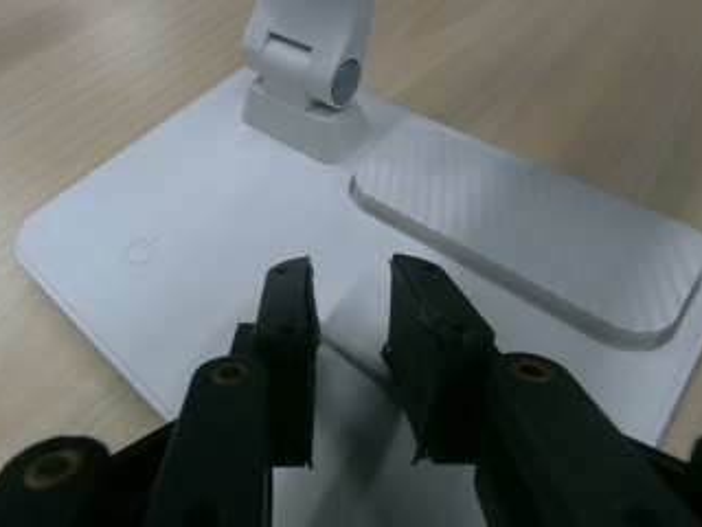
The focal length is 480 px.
Give me a length estimate for the ribbed recessed tray located at 527,231. In metres, please.

0.088

So how far away from us is the faint power symbol located at 139,253 in this picture (metres)?

0.138

Camera-to-hinge block located at 310,84 range (metres)?

0.139

